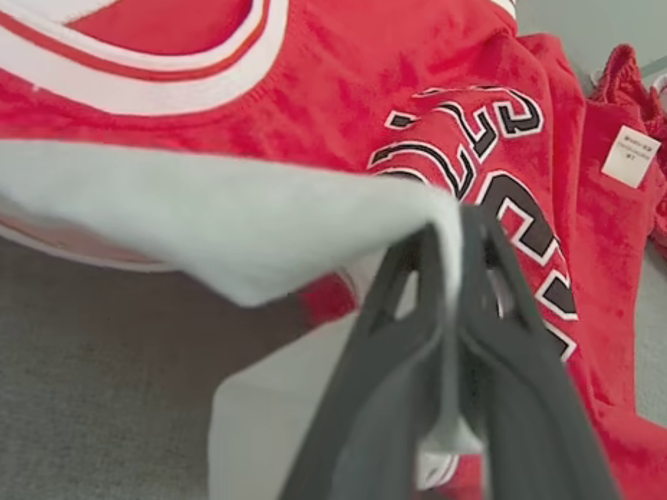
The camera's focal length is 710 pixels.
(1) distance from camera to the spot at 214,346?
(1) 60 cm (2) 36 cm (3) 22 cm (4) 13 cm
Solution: (3) 22 cm
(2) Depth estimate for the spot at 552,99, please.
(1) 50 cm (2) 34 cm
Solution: (2) 34 cm
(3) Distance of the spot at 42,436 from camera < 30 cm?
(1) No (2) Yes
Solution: (2) Yes
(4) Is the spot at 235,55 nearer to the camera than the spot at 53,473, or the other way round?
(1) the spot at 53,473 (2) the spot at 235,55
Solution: (1) the spot at 53,473
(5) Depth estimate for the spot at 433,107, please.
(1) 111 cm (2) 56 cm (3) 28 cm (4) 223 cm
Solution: (3) 28 cm
